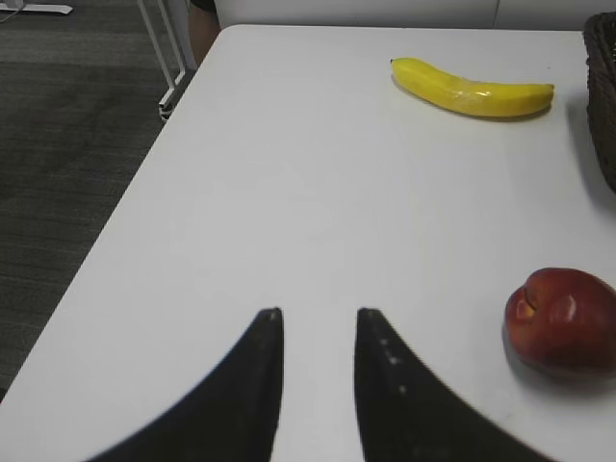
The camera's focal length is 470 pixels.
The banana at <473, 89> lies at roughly 467mm from the camera.
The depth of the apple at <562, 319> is 277mm.
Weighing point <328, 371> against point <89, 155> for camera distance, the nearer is point <328, 371>.
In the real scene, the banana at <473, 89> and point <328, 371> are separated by 307mm, point to point.
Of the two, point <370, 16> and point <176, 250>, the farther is point <370, 16>.
